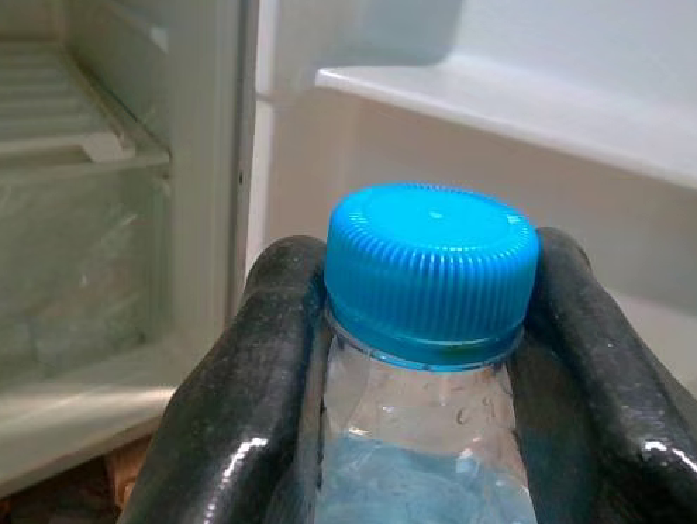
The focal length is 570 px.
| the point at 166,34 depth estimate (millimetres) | 463 |
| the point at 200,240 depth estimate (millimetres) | 536 |
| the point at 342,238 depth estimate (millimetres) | 76 |
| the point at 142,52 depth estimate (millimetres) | 506 |
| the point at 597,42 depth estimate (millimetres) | 299 |
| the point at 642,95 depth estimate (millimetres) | 300 |
